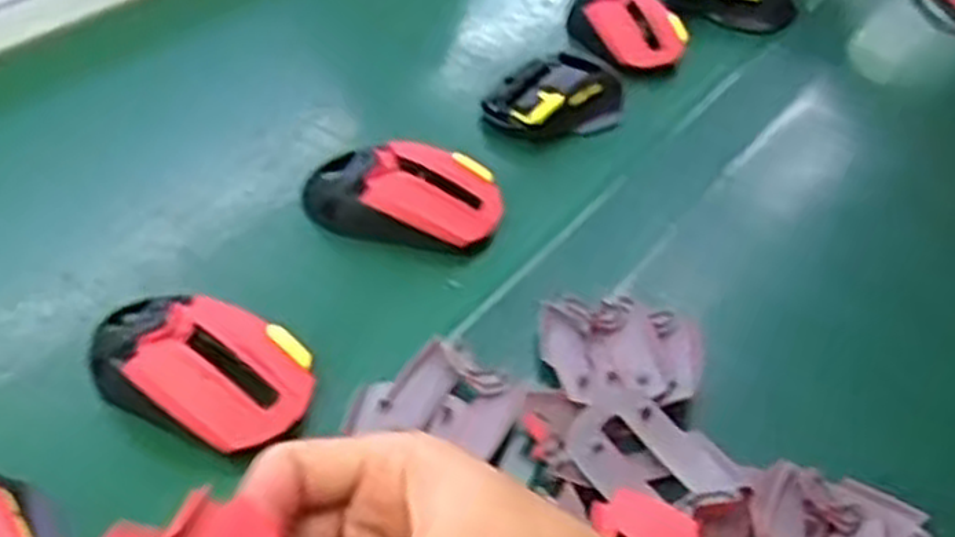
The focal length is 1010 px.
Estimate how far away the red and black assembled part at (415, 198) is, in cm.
60.6
